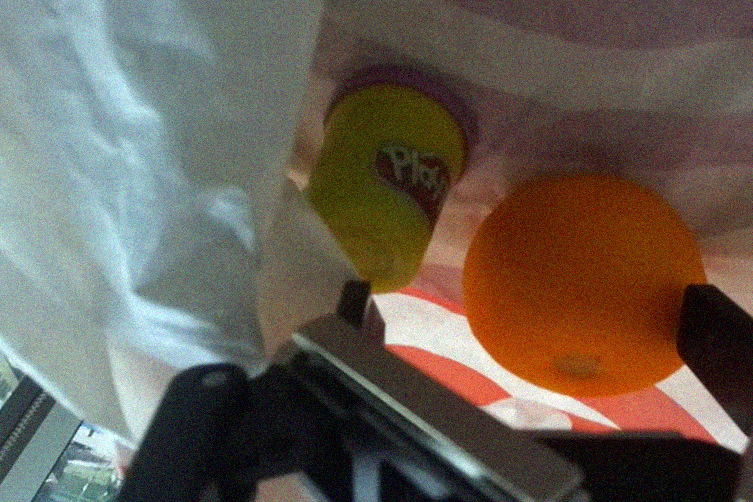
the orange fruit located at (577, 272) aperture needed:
6.2 centimetres
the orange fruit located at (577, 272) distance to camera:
15.7 centimetres
